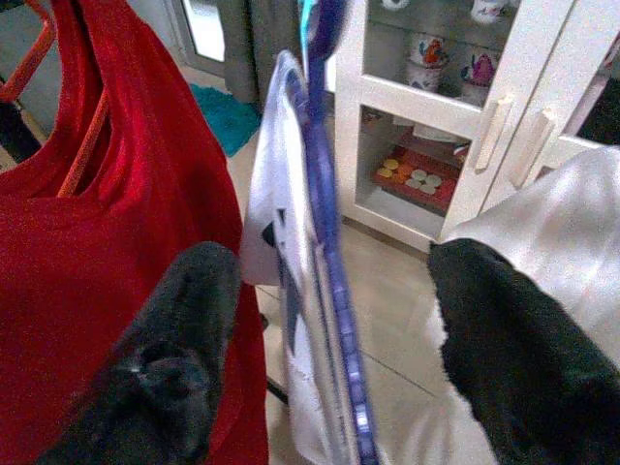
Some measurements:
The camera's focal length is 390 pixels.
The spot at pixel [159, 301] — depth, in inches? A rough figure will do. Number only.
3
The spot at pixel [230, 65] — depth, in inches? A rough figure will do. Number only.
46
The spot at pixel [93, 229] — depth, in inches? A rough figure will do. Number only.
8
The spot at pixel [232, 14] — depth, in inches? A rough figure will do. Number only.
42
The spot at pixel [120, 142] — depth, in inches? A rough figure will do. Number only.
9
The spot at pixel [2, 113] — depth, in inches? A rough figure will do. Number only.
12
